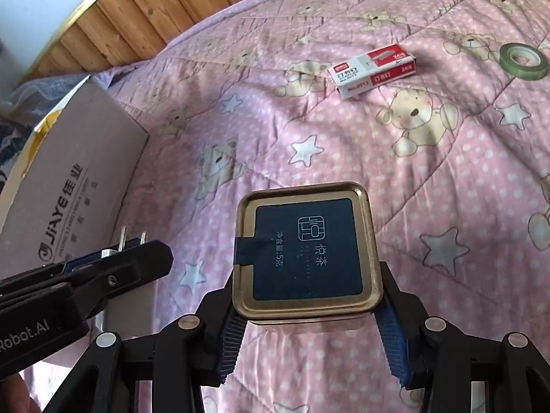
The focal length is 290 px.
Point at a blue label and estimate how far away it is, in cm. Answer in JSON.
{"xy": [312, 258], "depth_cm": 9.1}
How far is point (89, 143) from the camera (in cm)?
24.6
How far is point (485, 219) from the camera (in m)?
0.147
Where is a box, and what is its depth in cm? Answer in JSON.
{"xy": [356, 75], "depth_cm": 21.9}
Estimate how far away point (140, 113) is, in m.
0.396
